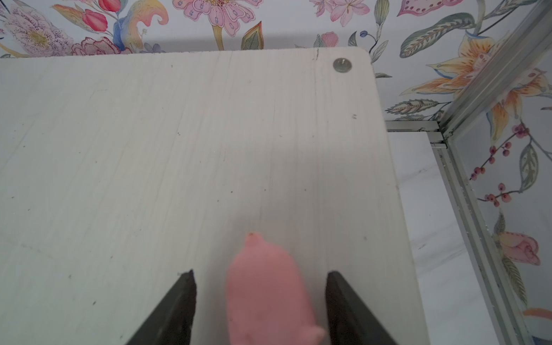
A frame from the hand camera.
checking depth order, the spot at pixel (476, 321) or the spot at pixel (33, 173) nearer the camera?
The spot at pixel (33, 173), it seems.
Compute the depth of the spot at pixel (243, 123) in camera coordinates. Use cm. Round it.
It's roughly 14 cm from the lens.
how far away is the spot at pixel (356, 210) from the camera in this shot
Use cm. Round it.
The camera is 12 cm from the spot at pixel (356, 210).
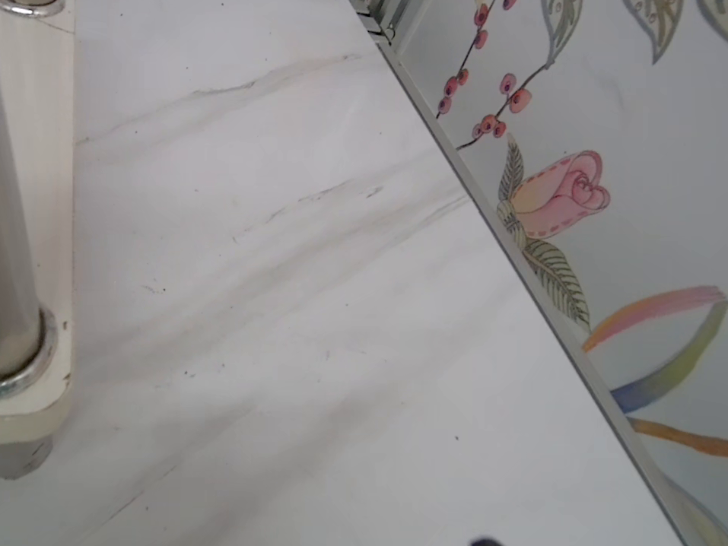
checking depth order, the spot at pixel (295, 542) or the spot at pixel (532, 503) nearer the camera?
The spot at pixel (295, 542), it seems.
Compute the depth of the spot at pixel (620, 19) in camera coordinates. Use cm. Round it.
It's roughly 38 cm from the lens.
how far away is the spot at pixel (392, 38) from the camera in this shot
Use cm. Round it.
The camera is 53 cm from the spot at pixel (392, 38).
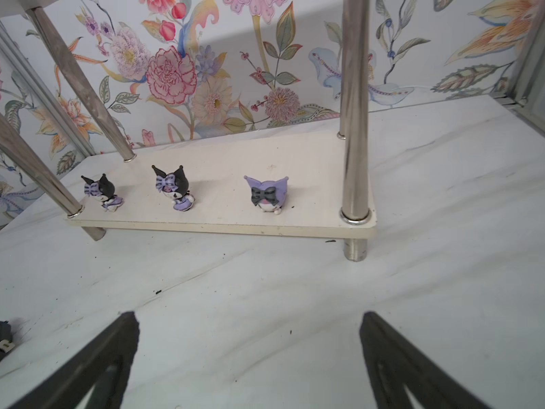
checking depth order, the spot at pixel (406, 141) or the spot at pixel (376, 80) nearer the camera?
The spot at pixel (406, 141), it seems.
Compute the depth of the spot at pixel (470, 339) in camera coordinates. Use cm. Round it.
It's roughly 23 cm from the lens.
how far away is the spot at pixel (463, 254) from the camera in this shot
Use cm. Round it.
The camera is 28 cm from the spot at pixel (463, 254).
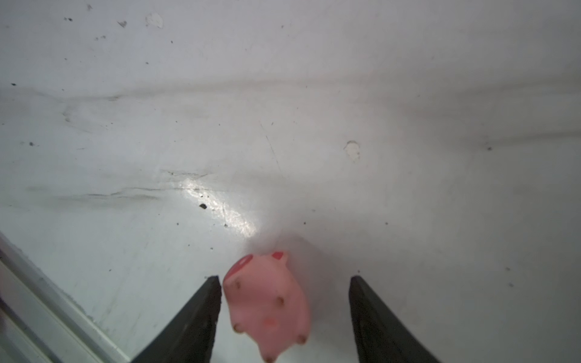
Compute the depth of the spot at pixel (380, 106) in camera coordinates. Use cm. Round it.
It's roughly 10 cm from the lens.
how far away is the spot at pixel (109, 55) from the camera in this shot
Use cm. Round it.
The camera is 13 cm from the spot at pixel (109, 55).
